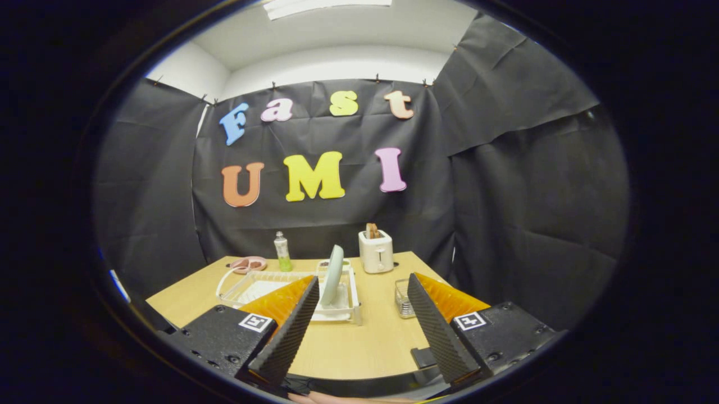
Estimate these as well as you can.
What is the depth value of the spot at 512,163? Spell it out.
Fifty-four centimetres
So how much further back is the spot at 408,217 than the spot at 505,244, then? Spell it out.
Forty-nine centimetres
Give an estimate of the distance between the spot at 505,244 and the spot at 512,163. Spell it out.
Forty-one centimetres
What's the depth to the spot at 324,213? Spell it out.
One hundred two centimetres
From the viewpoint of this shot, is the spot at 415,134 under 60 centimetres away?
Nope
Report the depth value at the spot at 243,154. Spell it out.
Ninety-two centimetres
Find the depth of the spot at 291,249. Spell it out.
Ninety-nine centimetres
